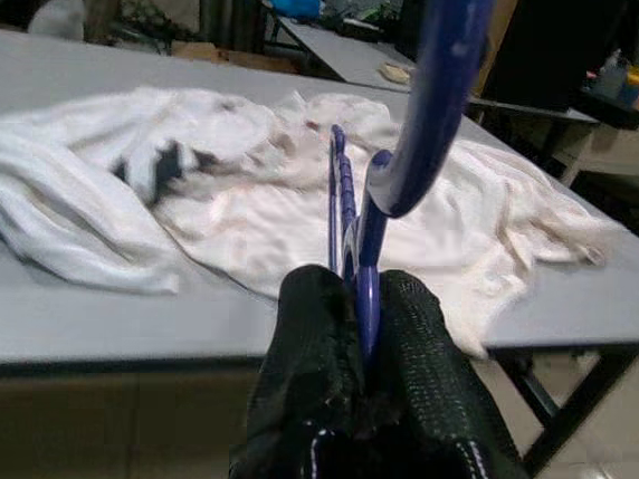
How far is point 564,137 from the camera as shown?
1.223 meters

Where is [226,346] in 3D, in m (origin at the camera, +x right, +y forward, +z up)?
(-0.059, 0.279, -0.068)

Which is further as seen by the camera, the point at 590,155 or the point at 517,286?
the point at 590,155

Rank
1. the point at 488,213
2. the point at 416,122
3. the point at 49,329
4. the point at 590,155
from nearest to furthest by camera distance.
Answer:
the point at 416,122 → the point at 49,329 → the point at 488,213 → the point at 590,155

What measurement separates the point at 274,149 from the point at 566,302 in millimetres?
317

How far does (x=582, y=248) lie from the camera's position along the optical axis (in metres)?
0.472

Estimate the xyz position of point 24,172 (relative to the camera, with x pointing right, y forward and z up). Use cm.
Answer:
(-19.2, 28.9, 4.3)

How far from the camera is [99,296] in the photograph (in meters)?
0.287

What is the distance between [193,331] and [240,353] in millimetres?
33

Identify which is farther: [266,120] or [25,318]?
[266,120]

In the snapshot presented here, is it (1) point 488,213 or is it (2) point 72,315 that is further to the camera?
(1) point 488,213

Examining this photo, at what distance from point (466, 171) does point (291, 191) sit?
216 millimetres

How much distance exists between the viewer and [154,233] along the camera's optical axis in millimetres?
316

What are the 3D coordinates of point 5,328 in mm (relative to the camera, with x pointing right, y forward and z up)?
(-179, 251, -51)

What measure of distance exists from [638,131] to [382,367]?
1429mm

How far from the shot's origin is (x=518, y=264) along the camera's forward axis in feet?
1.408

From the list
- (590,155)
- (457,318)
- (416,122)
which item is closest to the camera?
(416,122)

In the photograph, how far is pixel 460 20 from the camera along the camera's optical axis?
0.161 feet

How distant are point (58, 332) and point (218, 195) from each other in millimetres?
178

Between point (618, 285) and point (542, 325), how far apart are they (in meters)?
0.155

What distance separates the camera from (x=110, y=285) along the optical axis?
297 mm

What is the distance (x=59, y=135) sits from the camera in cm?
37.8

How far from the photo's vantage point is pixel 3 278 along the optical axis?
281 mm
